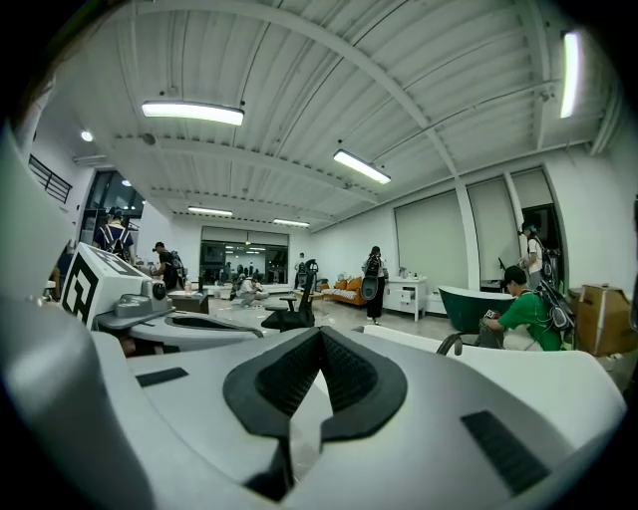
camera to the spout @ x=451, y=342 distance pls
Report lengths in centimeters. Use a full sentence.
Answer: Measured from the camera, the spout @ x=451, y=342 is 26.0 centimeters away.
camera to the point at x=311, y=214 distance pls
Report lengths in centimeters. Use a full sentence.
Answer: Measured from the camera, the point at x=311, y=214 is 477.1 centimeters away.
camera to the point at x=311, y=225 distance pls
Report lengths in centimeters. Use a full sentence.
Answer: Measured from the camera, the point at x=311, y=225 is 580.2 centimeters away.
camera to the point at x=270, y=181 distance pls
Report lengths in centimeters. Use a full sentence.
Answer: Measured from the camera, the point at x=270, y=181 is 302.2 centimeters away.
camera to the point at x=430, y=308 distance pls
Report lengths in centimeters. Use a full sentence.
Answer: Measured from the camera, the point at x=430, y=308 is 264.4 centimeters away.
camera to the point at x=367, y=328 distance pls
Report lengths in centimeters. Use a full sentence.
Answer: Measured from the camera, the point at x=367, y=328 is 109.4 centimeters away.
